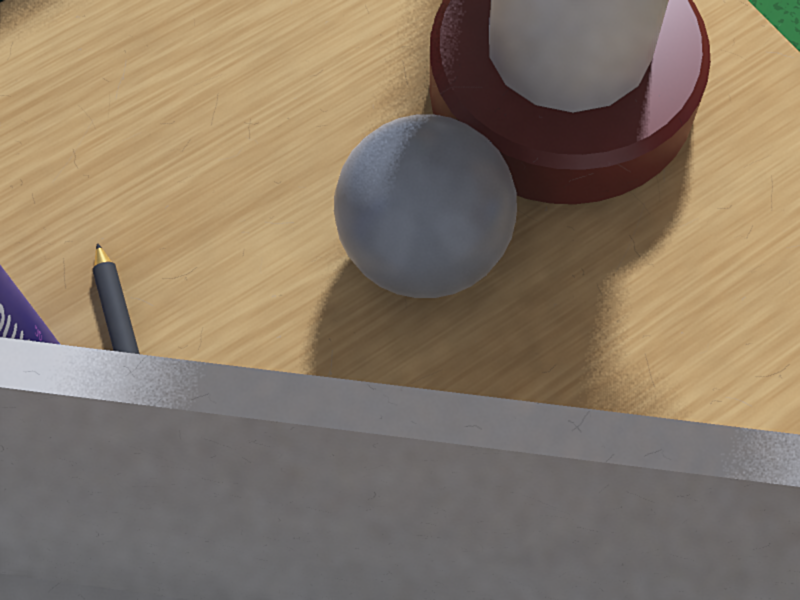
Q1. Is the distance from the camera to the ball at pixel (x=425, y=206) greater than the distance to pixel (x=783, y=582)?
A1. yep

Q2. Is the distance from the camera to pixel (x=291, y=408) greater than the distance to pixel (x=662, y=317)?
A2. nope

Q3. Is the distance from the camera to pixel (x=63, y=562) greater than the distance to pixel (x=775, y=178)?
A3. nope

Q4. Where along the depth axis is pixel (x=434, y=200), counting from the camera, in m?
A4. about 0.408 m

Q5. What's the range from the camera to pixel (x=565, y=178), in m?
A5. about 0.456 m

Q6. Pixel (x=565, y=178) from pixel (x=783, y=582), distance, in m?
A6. about 0.215 m

